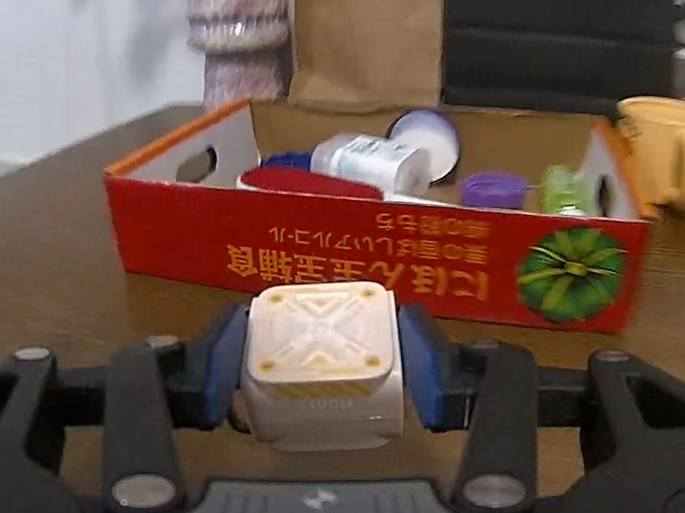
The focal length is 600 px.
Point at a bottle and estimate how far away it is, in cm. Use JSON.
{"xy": [385, 163], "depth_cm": 46.0}
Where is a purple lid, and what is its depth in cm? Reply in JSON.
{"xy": [496, 189], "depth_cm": 45.4}
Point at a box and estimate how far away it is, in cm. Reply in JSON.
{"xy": [184, 221], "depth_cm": 35.5}
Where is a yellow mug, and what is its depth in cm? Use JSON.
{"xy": [670, 135], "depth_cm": 43.7}
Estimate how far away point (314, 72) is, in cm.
75.4
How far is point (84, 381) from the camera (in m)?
0.088
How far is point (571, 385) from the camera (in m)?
0.087
